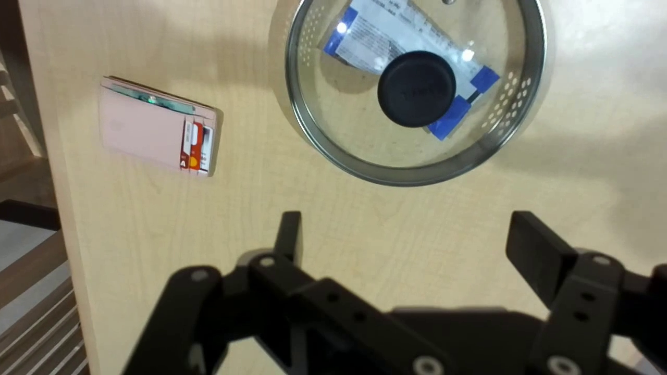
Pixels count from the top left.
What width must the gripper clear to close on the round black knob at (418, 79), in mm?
53mm.
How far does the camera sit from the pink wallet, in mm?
369mm.
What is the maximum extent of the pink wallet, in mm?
113mm.
